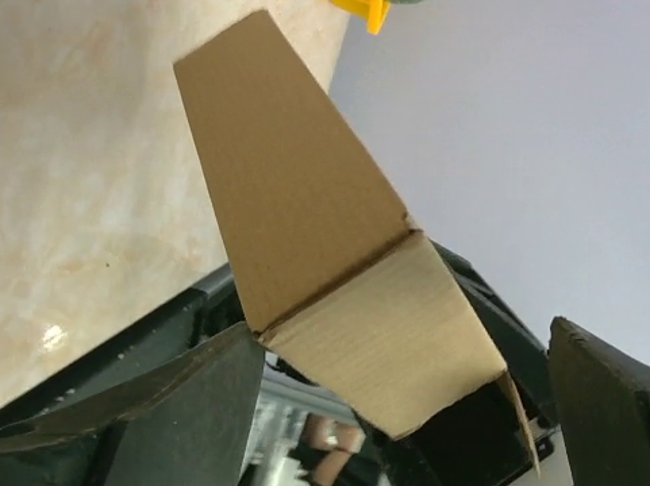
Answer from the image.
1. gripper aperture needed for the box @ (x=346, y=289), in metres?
0.049 metres
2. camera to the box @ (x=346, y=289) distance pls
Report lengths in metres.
0.132 metres
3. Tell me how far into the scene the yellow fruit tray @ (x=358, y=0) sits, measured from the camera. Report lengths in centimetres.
57.3 centimetres
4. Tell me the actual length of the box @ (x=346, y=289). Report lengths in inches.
6.6 inches
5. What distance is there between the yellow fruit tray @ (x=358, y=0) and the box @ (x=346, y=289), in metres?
0.531 metres
